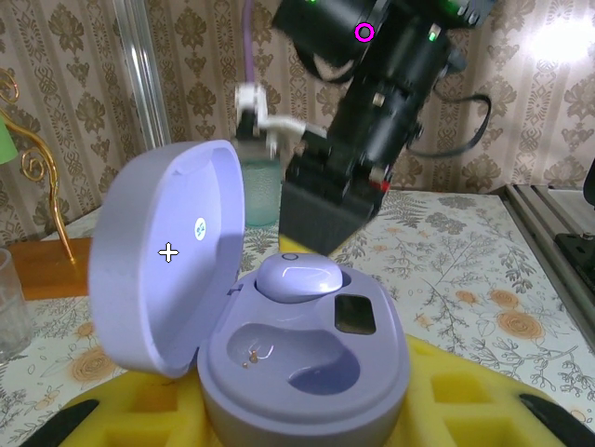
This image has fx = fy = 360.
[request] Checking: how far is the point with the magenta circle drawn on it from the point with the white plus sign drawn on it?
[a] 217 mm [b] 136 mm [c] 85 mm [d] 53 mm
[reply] a
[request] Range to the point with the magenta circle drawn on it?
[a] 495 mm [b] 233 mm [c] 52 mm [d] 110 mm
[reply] b
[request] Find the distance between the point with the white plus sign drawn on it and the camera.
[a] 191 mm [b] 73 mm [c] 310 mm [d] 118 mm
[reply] b
